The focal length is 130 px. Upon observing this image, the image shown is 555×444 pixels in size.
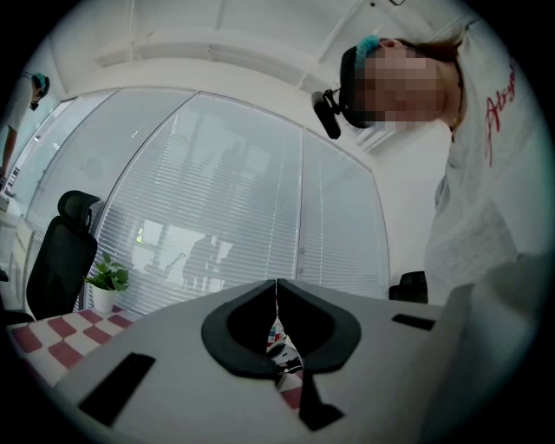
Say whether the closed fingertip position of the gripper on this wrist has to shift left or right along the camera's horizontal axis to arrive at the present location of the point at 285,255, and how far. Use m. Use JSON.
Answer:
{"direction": "right", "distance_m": 0.040}

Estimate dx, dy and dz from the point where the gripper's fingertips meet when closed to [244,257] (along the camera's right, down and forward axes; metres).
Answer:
(-0.168, 0.135, 0.516)

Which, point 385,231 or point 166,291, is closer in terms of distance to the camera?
point 166,291

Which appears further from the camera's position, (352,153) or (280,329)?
(352,153)

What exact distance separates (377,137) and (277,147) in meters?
1.551

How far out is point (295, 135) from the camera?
3.561 feet

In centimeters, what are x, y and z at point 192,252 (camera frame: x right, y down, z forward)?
(-39.6, 15.7, 53.7)

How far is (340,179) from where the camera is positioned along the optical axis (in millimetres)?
1120

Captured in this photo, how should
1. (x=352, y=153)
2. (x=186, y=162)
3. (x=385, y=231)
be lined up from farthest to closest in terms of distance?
(x=352, y=153), (x=385, y=231), (x=186, y=162)

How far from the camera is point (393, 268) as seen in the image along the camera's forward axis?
103.3 centimetres

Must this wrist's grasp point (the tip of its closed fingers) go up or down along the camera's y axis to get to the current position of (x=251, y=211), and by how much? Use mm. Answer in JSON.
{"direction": "up", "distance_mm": 99}

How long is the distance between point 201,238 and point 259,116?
1133 millimetres

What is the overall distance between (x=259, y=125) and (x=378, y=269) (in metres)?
1.653

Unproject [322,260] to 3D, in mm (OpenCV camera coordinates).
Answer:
(284, 261, 780)

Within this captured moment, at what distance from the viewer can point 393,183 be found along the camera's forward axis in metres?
1.354

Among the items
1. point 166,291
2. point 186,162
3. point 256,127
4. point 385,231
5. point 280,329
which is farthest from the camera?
point 385,231

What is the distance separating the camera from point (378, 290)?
90.6 centimetres

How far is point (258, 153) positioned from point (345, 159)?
40.19 inches

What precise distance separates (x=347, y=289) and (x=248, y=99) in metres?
1.881

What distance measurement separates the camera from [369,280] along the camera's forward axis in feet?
2.939

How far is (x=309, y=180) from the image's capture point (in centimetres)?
95.1

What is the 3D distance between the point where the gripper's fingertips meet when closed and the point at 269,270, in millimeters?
580

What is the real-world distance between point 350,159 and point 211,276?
1735 millimetres

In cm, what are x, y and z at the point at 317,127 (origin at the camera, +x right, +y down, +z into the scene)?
(46.4, -104.4, 127.8)

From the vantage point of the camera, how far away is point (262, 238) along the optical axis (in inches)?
27.09

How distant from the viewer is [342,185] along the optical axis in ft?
3.629
